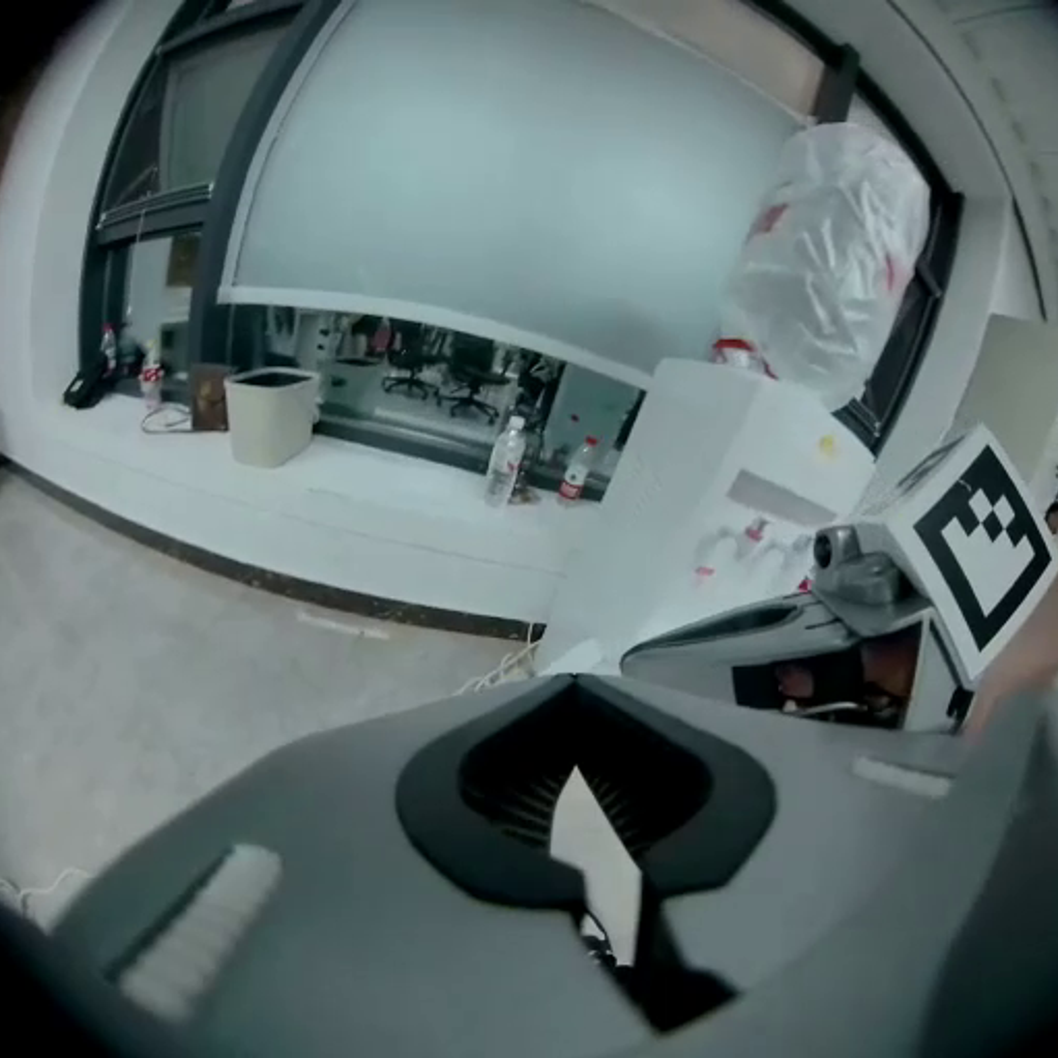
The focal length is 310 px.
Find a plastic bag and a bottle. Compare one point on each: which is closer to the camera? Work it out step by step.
Plastic bag: at (820, 303), depth ≈ 29.3 cm
Bottle: at (508, 454), depth ≈ 69.2 cm
Depths: 29.3 < 69.2
Answer: plastic bag
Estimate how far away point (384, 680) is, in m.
0.653
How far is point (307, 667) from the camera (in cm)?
58.7
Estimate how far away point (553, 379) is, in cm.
93.4
